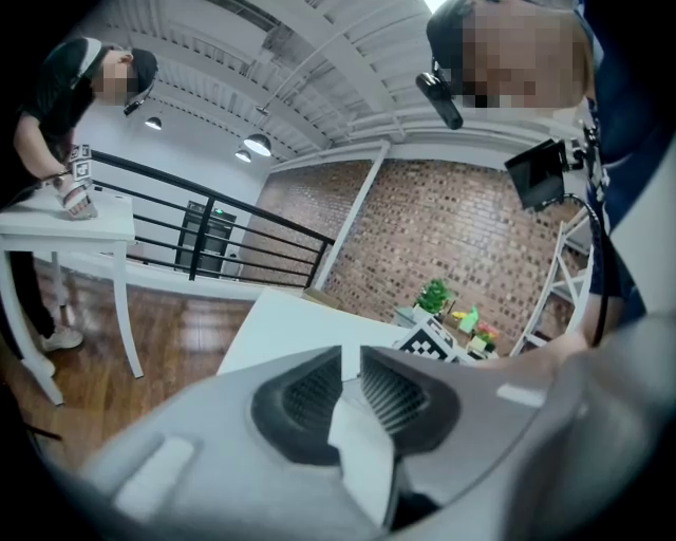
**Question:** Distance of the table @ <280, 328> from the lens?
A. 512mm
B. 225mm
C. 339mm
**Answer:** C.

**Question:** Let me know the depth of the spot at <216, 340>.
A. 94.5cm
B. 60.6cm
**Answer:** A.

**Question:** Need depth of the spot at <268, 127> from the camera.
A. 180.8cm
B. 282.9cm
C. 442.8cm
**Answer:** B.

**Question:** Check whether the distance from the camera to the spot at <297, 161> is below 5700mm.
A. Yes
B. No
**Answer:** A.

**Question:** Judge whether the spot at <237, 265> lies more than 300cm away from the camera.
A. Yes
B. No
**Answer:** A.

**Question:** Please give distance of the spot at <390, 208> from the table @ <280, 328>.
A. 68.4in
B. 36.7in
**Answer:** A.

